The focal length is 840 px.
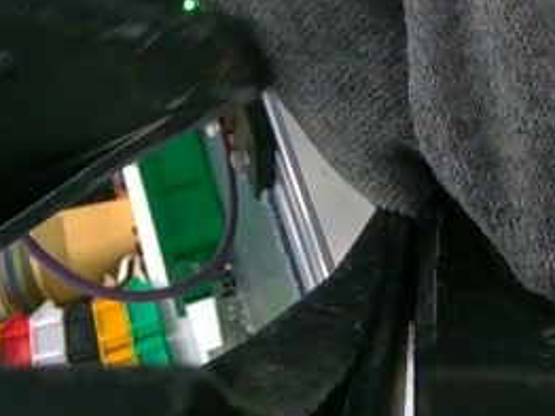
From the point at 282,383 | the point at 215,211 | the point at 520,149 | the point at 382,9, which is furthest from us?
the point at 215,211

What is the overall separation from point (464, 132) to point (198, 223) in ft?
2.346

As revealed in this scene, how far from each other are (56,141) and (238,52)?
3.6 cm

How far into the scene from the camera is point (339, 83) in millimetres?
122

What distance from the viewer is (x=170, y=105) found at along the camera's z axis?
129 millimetres

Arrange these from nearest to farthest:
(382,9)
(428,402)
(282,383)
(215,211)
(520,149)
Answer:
(428,402), (282,383), (520,149), (382,9), (215,211)

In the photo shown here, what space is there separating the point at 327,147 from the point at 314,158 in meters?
0.214

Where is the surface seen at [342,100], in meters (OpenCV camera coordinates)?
(0.009, -0.016, 0.123)

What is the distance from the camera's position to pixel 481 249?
114mm

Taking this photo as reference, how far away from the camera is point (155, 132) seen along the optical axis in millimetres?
134

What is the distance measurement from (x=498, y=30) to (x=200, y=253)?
726 mm

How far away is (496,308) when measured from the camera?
0.300 feet

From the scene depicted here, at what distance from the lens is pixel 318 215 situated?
367 mm

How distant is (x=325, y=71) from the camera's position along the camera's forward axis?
0.122 m

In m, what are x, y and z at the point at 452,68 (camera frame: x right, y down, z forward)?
(0.022, -0.018, 0.104)

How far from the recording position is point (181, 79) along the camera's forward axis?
0.125 m

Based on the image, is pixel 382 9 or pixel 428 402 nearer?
pixel 428 402

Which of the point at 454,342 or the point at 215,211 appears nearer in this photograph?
the point at 454,342

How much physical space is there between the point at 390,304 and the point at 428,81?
0.029 meters

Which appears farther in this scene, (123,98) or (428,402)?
(123,98)

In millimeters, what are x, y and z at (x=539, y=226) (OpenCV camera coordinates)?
(31, 2, 97)

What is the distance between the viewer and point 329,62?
0.122 m
